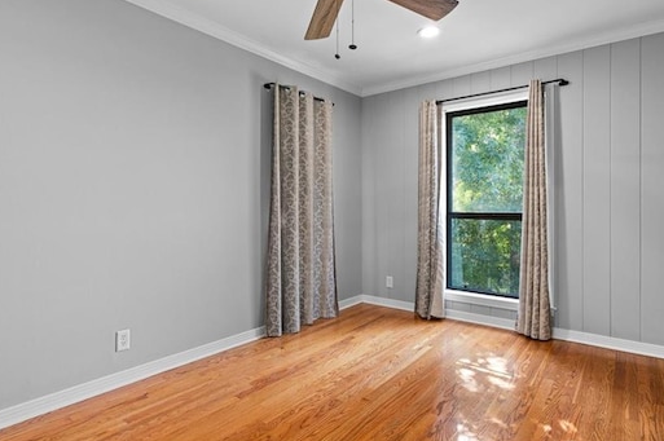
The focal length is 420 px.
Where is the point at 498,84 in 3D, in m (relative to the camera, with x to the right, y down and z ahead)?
(1.56, -1.27, 3.95)

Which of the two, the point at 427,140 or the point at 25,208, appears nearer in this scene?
the point at 25,208

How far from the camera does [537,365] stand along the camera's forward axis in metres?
3.07

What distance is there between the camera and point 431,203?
167 inches

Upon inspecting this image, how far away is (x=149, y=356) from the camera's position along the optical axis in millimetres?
2761

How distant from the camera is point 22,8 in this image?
2135mm

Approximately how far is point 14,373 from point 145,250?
3.11ft

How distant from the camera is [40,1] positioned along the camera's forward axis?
220 centimetres

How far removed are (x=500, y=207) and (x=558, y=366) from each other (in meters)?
1.54

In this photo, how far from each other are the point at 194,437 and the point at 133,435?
0.31m

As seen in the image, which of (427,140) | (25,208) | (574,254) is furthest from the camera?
(427,140)

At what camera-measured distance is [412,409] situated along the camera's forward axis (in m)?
2.39

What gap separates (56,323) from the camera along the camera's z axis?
2284 millimetres

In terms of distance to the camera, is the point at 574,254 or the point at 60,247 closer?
the point at 60,247

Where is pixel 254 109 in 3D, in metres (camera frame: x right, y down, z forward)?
(-0.67, -0.95, 3.49)

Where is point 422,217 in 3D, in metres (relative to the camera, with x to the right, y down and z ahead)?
(0.92, -0.03, 4.31)

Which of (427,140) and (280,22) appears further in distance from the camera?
(427,140)

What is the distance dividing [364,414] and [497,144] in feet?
9.50

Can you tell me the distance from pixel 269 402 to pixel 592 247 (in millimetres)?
2849

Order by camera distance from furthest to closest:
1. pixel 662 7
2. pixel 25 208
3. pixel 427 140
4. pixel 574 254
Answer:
pixel 427 140 → pixel 574 254 → pixel 662 7 → pixel 25 208

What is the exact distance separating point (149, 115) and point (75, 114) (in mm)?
466

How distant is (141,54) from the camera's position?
2672mm

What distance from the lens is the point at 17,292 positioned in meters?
2.13
